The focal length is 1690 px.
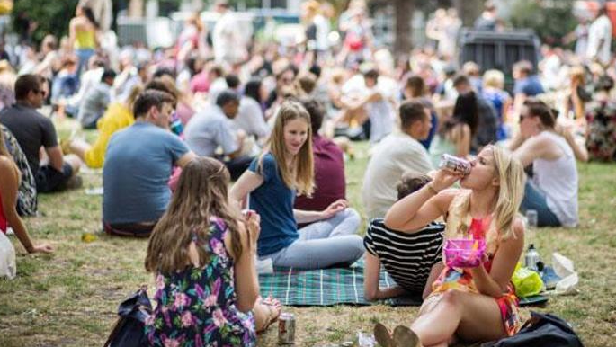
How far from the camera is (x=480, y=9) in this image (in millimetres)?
50995

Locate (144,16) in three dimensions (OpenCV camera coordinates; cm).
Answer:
(-647, -621, 6681)

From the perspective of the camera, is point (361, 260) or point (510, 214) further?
point (361, 260)

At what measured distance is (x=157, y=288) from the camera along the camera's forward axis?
311 inches

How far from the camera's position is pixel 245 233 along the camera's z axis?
25.9 feet

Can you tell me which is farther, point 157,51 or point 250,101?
point 157,51

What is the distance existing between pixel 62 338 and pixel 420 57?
30051mm

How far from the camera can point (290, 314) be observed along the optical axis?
31.2ft

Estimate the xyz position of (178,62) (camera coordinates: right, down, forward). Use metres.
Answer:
(-2.76, -2.37, 36.04)

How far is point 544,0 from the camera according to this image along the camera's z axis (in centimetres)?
6566

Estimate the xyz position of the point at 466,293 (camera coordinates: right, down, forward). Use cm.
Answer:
(82, 62, 877)

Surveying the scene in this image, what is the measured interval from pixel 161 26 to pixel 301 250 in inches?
1698

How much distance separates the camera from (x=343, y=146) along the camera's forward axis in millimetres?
22325

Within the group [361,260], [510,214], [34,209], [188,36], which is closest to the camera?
[510,214]

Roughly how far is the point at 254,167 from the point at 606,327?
9.06 ft

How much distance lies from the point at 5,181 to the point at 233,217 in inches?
173

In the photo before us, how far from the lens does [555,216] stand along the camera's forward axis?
15.5m

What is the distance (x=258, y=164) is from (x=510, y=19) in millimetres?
48679

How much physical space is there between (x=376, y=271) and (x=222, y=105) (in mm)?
8017

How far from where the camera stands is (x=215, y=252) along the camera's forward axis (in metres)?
7.77

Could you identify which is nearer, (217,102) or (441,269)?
(441,269)

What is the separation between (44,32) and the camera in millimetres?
50347

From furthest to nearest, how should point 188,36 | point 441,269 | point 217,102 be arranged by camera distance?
1. point 188,36
2. point 217,102
3. point 441,269
